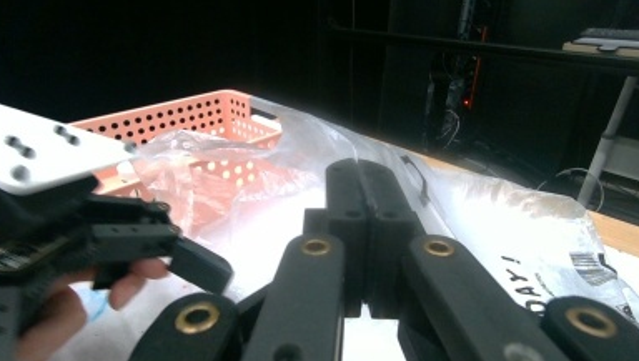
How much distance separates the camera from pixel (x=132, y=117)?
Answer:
19.0in
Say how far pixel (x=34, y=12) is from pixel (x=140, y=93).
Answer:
11.6in
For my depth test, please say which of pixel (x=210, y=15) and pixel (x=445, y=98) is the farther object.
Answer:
Pixel (x=445, y=98)
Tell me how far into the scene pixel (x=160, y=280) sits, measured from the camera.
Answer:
12.6in
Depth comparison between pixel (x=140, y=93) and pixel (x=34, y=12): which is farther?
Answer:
Pixel (x=140, y=93)
